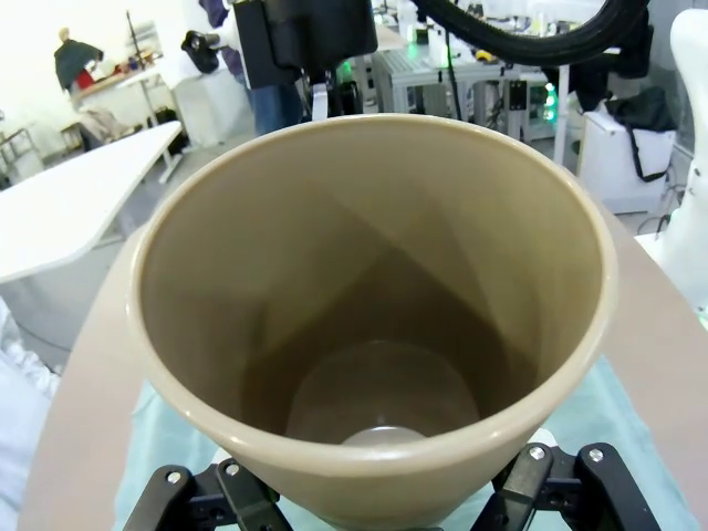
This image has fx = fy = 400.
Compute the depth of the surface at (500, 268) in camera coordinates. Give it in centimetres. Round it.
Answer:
The distance from the camera to the surface at (500, 268) is 11 cm.
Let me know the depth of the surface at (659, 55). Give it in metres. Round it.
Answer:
In this image, the depth of the surface at (659, 55) is roughly 2.10 m.
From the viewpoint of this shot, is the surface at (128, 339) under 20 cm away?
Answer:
no
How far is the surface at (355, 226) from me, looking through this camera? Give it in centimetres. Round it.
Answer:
The estimated depth of the surface at (355, 226) from the camera is 13 cm.
